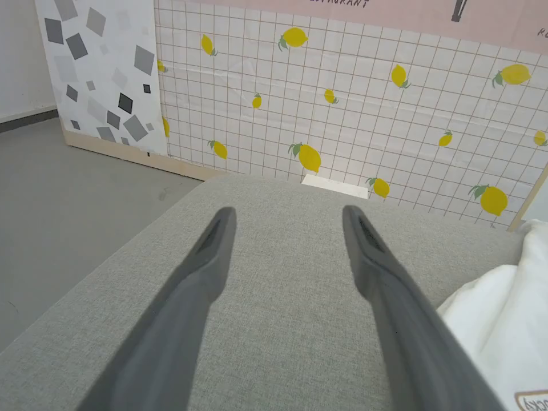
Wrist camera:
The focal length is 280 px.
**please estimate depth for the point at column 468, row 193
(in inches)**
~33.8 inches

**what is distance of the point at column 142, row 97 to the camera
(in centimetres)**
~103.8 centimetres

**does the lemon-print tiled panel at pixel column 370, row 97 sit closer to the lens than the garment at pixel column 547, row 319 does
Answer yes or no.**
No

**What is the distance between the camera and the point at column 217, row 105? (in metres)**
~0.972 metres

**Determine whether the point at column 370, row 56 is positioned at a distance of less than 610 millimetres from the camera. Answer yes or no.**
No

